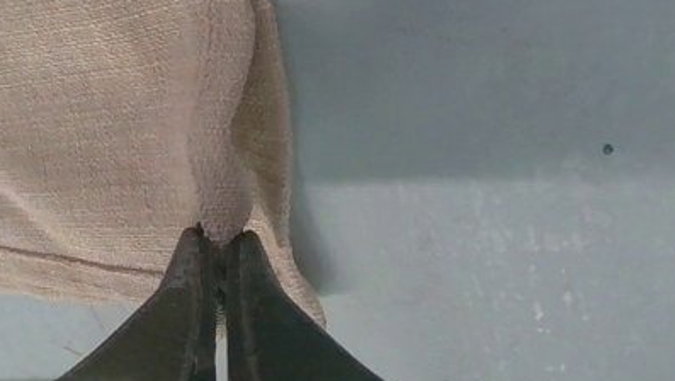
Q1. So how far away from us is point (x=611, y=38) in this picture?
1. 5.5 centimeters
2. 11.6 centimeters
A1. 2

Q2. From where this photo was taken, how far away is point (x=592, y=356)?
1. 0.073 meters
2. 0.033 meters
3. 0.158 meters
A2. 3

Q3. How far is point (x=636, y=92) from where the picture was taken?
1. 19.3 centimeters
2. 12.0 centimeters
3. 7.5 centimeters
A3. 2

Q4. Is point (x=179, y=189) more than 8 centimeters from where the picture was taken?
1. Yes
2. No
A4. 1

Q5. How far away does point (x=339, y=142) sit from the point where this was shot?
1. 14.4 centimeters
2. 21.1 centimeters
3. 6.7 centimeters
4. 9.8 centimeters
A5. 1

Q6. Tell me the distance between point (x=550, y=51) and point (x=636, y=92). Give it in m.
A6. 0.014 meters.

